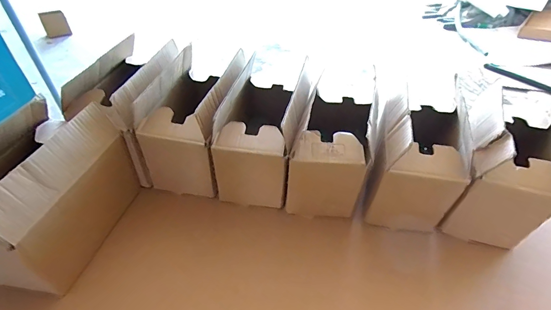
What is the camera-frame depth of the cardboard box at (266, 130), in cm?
65.3
